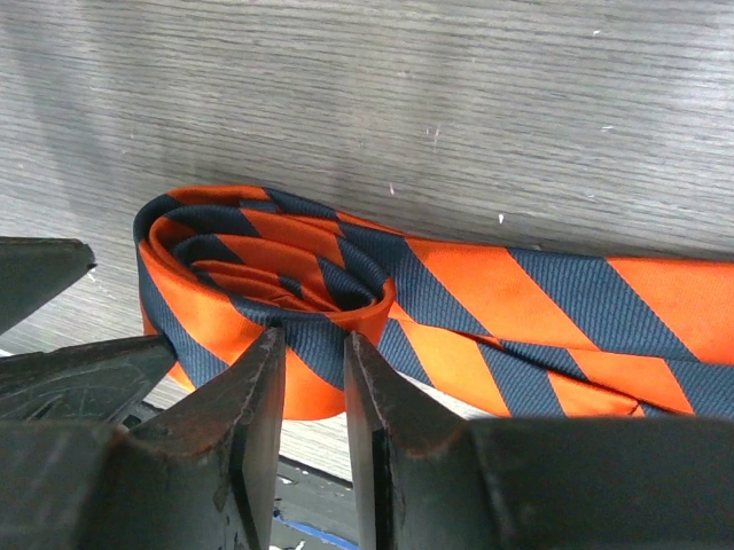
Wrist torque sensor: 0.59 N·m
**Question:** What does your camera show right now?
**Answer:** A partly rolled orange and dark striped strip of fabric, like a necktie, lies on a grey wood-grain surface with black gripper parts in front of it.

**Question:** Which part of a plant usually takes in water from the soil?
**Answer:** The roots usually take in water from the soil.

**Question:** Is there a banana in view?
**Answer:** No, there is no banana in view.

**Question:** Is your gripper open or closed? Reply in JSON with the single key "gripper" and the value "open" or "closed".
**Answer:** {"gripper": "open"}

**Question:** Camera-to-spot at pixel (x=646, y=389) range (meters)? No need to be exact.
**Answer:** 0.16 meters

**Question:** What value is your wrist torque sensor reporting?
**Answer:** 0.59 N·m

